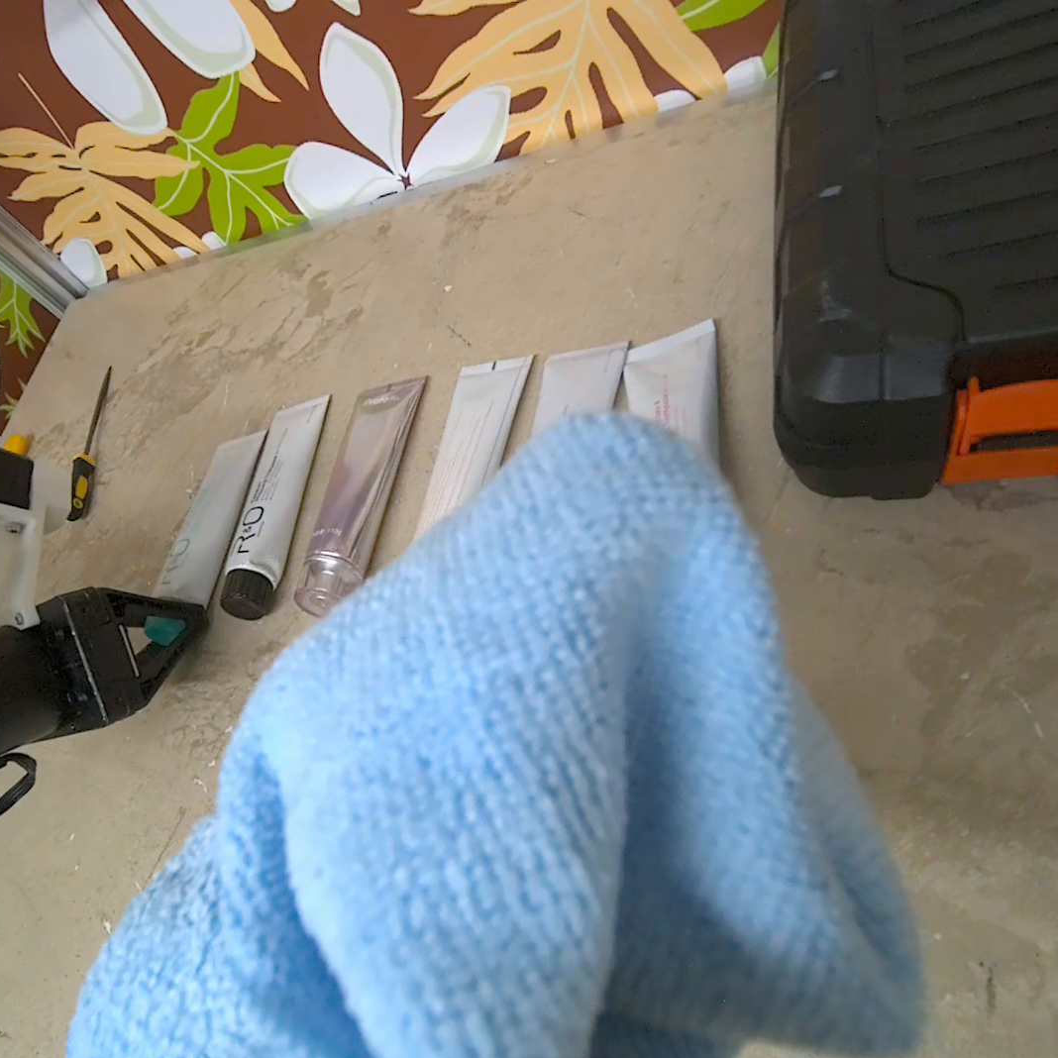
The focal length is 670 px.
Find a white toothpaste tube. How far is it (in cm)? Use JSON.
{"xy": [672, 381], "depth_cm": 33.7}
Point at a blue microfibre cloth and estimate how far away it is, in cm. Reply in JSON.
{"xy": [533, 873], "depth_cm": 6.1}
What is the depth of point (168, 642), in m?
0.412
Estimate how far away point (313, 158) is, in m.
0.573
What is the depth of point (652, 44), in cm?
43.6
